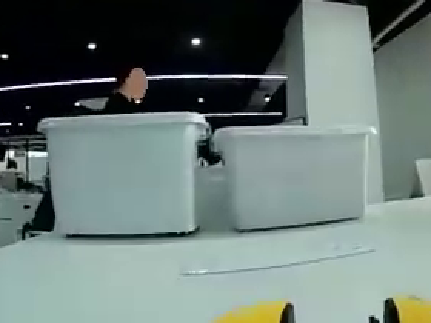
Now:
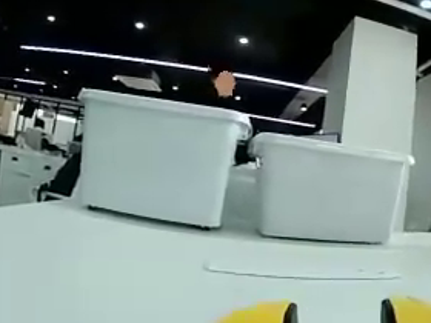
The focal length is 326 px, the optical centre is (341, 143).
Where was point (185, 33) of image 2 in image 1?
[137, 44]
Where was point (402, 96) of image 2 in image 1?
[360, 69]
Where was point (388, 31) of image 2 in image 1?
[337, 8]
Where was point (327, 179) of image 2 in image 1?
[293, 163]
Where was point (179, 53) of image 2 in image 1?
[134, 66]
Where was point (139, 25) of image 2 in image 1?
[91, 46]
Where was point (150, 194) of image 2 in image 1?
[123, 211]
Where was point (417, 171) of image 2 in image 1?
[386, 140]
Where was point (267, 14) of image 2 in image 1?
[214, 12]
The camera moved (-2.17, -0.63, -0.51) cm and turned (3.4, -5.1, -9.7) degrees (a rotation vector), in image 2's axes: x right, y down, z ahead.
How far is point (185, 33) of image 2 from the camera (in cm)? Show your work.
Same point in image 1: (137, 44)
Lens distortion: too large to triangulate
Estimated depth ≈ 397.3 cm
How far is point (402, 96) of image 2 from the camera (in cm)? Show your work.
Same point in image 1: (360, 69)
Lens distortion: small
With the camera's turn undone = (360, 69) rotated by (-3.4, 5.1, 9.7) degrees = (399, 95)
Parallax in x = 399 - 402 = -3 px, too small to triangulate
Estimated depth ≈ 329.5 cm
